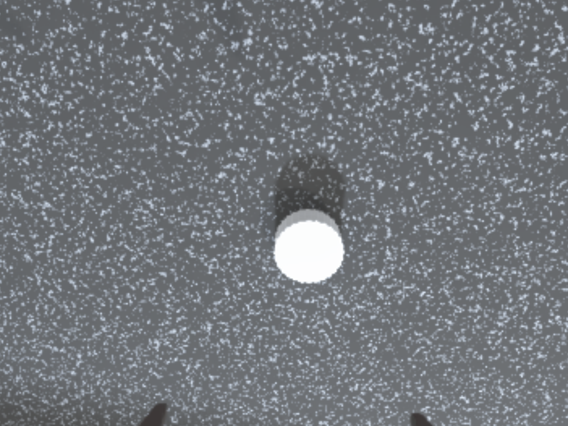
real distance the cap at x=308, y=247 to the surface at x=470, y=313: 11.1 cm.
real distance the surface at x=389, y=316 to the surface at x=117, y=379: 18.5 cm.
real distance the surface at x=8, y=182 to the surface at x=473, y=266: 26.4 cm.
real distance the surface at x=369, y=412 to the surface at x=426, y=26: 23.5 cm.
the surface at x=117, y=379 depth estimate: 28.5 cm.
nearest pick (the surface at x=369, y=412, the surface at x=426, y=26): The surface at x=426, y=26.
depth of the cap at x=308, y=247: 22.8 cm.
